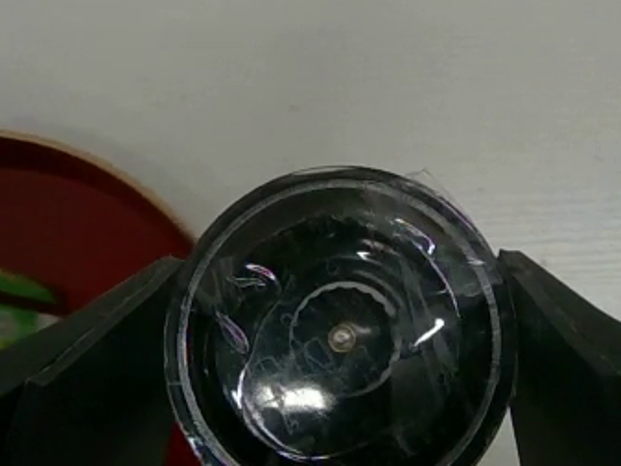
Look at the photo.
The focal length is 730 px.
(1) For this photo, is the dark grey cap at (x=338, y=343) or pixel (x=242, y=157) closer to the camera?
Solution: dark grey cap at (x=338, y=343)
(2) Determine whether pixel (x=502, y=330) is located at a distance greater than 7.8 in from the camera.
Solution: no
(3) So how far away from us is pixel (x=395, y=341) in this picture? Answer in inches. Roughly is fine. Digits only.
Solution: 5
